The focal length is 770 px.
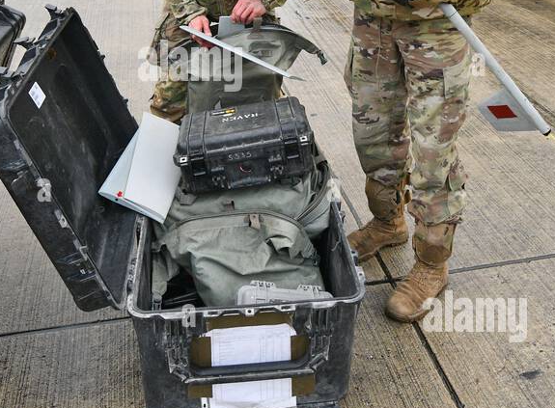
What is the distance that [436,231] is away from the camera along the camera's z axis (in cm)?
262

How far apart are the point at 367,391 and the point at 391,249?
78 cm

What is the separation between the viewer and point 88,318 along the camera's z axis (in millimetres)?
2596

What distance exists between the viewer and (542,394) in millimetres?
2394

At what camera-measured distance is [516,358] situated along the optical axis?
253cm

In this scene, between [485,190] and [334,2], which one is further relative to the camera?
[334,2]

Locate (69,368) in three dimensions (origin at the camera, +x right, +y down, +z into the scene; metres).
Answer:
(-0.64, 0.50, 2.37)

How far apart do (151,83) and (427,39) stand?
234 centimetres

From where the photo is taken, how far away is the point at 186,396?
6.77 feet

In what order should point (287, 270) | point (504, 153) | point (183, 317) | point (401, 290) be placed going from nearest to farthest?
point (183, 317)
point (287, 270)
point (401, 290)
point (504, 153)

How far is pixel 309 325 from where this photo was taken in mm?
2019

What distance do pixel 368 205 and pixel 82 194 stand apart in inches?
48.7

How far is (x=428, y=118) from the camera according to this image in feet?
8.13

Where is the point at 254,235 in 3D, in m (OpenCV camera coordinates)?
(-0.07, 0.09, 2.24)

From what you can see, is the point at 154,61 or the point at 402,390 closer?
the point at 402,390

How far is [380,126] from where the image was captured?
8.90 ft

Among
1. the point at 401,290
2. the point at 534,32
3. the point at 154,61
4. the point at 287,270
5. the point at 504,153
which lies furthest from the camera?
the point at 534,32

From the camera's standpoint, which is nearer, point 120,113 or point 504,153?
point 120,113

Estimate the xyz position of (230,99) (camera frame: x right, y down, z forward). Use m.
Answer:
(-0.17, -0.38, 2.78)

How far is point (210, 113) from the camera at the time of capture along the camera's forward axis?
8.02 feet

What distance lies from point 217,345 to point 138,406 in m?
0.41

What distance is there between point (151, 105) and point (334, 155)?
0.99 m

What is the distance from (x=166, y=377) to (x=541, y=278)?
4.96ft
